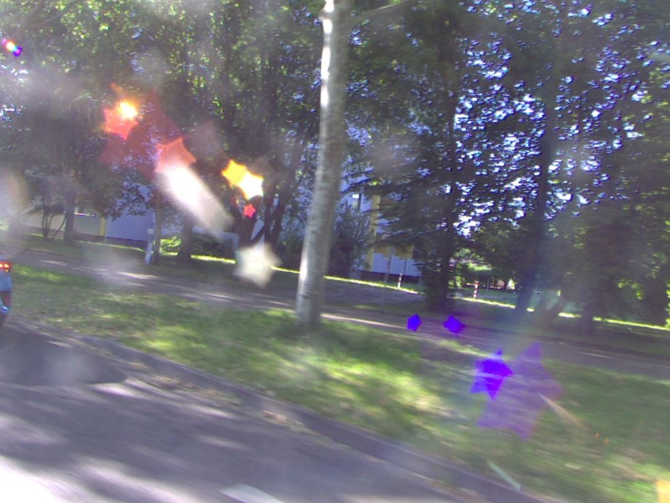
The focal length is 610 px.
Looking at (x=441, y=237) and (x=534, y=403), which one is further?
(x=441, y=237)

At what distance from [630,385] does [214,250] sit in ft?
114

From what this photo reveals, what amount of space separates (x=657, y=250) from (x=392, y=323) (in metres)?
6.42

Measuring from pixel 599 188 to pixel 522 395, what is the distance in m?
10.6

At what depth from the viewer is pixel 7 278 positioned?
792 centimetres

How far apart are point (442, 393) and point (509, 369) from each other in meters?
2.62

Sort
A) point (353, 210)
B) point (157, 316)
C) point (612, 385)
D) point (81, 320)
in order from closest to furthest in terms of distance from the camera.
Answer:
point (612, 385) < point (81, 320) < point (157, 316) < point (353, 210)

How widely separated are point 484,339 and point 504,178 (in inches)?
347

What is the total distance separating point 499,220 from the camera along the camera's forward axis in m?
16.6

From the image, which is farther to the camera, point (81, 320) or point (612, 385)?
point (81, 320)

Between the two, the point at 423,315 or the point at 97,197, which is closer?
the point at 423,315

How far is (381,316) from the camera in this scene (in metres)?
16.3

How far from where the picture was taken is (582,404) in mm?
7437

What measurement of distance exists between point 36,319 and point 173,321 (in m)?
2.22

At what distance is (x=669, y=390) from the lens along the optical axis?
918cm

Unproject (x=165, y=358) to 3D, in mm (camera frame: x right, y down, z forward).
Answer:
(-2177, 1319, 7758)

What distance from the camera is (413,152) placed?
65.1 ft

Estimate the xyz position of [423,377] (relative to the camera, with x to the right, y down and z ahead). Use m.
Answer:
(1.17, 1.60, 7.98)

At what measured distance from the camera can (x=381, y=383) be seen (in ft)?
24.1

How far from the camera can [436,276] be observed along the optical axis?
18656 millimetres

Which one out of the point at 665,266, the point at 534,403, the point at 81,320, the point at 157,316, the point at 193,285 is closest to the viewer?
the point at 534,403

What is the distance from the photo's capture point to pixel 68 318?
34.8ft

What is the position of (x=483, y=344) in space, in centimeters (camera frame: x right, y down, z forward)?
(318, 191, 1302)
